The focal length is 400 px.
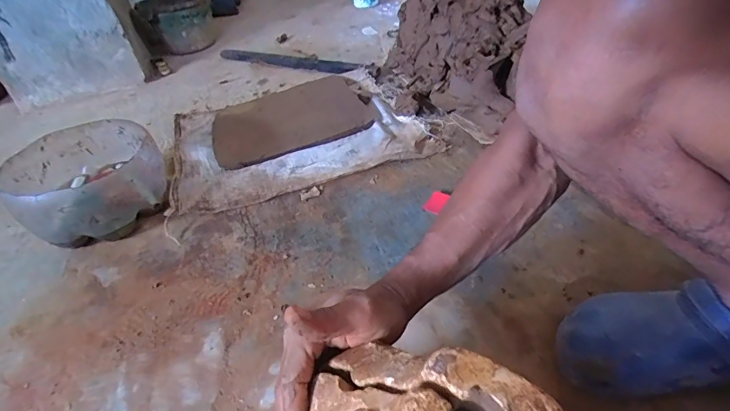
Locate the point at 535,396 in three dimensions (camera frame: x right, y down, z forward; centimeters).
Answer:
(7.7, 8.6, 18.4)

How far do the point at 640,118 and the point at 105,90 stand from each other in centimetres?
133.5

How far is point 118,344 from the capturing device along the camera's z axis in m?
0.515

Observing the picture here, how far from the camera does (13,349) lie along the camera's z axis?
0.518 m

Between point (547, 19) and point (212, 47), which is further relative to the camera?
point (212, 47)

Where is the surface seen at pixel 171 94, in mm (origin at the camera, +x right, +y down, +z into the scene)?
(-526, -302, 1087)

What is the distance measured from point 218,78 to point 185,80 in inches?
3.92

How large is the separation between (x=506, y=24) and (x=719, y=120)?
74.0 cm

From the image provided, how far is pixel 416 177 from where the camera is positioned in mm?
738

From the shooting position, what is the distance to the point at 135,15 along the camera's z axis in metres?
1.246

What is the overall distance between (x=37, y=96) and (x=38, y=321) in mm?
871

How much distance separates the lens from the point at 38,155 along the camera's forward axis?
2.311 feet

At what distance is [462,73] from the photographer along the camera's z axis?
32.67 inches

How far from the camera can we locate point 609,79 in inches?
7.98

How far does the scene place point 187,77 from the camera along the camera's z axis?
3.873ft

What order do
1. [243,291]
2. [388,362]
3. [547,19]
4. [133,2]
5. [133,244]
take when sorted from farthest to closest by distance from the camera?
[133,2]
[133,244]
[243,291]
[388,362]
[547,19]

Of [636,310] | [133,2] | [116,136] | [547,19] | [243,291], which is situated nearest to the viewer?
[547,19]

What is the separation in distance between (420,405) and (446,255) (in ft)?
0.615

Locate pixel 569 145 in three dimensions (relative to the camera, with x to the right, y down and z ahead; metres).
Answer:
(0.119, -0.035, 0.241)

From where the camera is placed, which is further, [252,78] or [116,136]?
[252,78]

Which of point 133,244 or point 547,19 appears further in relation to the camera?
point 133,244

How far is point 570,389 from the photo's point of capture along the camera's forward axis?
431mm

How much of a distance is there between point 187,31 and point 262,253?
40.01 inches
